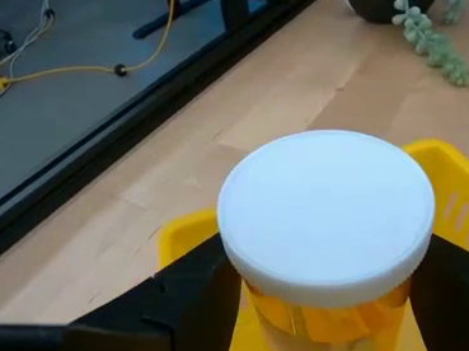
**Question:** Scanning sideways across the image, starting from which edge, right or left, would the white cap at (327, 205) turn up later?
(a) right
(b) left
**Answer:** b

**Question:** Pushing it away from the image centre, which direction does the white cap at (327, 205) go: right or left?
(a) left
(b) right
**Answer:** b

